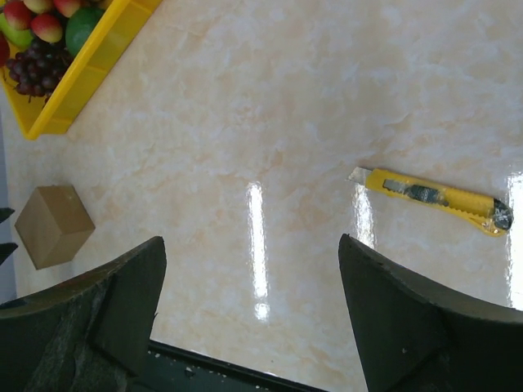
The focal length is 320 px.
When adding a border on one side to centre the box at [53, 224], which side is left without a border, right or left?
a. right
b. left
a. right
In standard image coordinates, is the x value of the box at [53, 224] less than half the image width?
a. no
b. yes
b. yes
